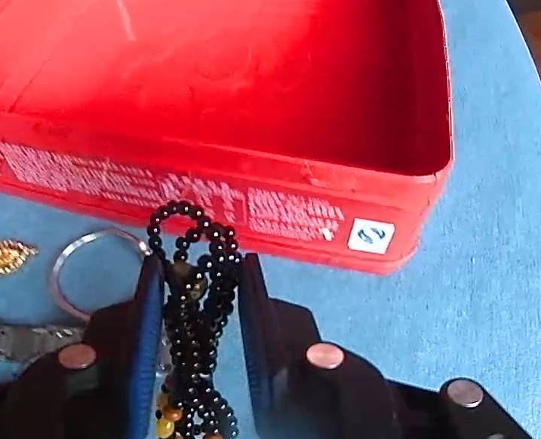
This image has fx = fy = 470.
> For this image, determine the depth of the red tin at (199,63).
27.5 cm.
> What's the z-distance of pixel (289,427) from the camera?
7.7 cm.
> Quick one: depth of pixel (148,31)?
29.5 cm.
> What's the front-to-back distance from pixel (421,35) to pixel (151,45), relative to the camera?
5.5 cm.
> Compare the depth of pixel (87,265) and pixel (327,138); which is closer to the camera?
Pixel (87,265).
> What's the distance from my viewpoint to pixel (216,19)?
30.1 cm.
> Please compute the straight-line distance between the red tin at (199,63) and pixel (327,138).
9.7 cm.
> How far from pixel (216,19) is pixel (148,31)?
4.9 cm.
